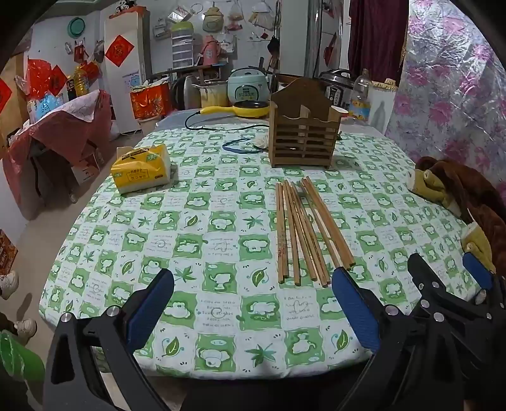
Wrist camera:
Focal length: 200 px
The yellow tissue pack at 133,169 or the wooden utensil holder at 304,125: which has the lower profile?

yellow tissue pack

